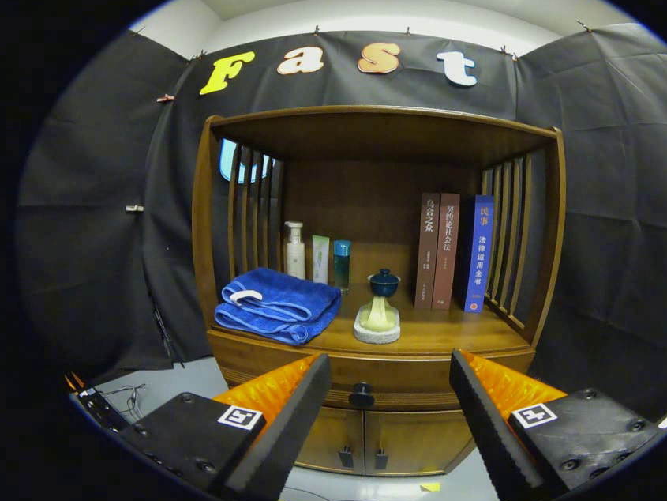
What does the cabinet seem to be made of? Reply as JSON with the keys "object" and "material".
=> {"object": "cabinet", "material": "wood"}
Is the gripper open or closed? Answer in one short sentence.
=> The gripper is open.
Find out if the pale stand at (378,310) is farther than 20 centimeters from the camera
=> yep
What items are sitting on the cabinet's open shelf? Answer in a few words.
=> Towel, bottles, a tube, small lidded pot on a pale stand, books
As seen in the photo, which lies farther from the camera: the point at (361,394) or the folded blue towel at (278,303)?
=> the folded blue towel
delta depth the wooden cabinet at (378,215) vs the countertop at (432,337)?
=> 27.6 centimeters
